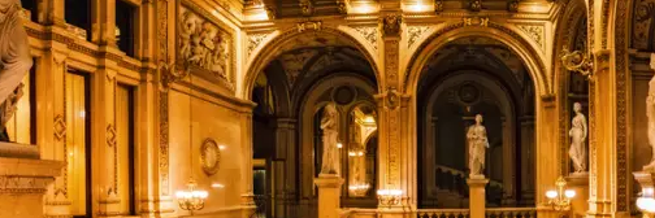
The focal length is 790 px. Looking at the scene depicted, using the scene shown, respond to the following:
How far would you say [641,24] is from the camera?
11.3 meters

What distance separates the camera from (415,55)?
19302 mm

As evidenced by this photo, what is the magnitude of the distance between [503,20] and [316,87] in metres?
8.72

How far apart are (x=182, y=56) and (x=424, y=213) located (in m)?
7.03

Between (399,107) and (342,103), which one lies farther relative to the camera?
(342,103)

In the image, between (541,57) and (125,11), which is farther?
(541,57)

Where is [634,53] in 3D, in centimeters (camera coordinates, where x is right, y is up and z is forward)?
(460, 83, 1140)

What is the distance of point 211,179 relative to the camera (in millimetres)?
18111

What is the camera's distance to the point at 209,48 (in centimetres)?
1824

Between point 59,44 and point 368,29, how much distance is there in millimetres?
9041

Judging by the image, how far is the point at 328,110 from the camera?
17.9 m

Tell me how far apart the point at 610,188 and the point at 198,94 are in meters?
9.16

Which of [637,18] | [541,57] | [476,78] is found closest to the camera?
[637,18]

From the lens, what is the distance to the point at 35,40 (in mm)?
11750

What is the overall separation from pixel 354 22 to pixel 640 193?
954 centimetres

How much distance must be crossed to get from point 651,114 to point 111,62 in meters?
8.72

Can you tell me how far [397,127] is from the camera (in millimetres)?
19287

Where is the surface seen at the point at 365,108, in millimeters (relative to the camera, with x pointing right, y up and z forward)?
(1418, 24, 29107)

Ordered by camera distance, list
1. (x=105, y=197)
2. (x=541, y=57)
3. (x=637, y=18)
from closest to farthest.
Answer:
(x=637, y=18) < (x=105, y=197) < (x=541, y=57)

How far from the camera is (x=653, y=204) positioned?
8458 mm

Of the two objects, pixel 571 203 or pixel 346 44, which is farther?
pixel 346 44

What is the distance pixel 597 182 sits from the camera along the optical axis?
12.2 metres

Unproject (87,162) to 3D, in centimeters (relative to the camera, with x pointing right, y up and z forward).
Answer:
(-384, -87, 1360)
